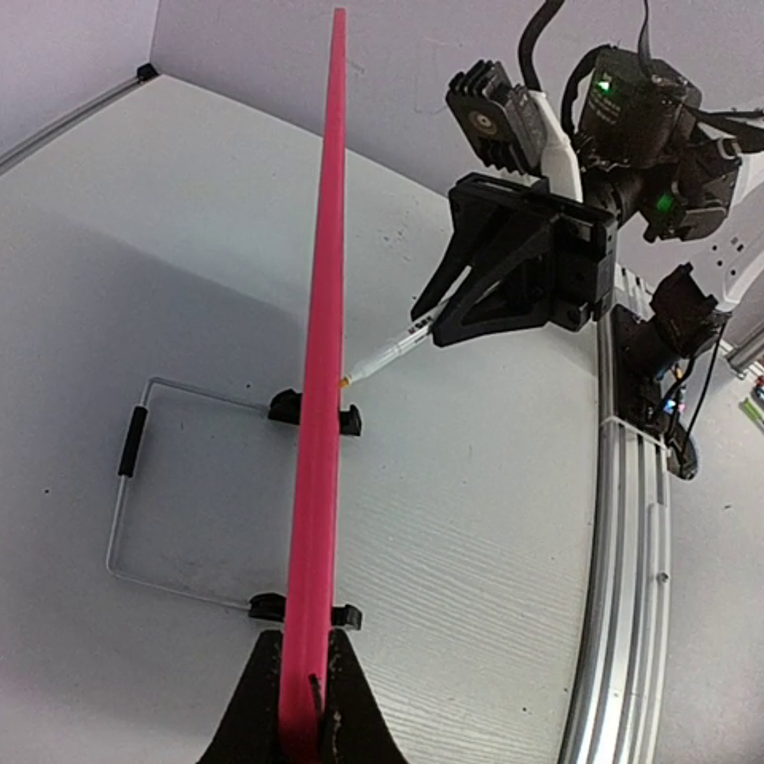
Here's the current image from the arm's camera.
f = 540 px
Fingertips to the marker at [419, 333], what's the distance? About 183 mm from the marker at [419, 333].
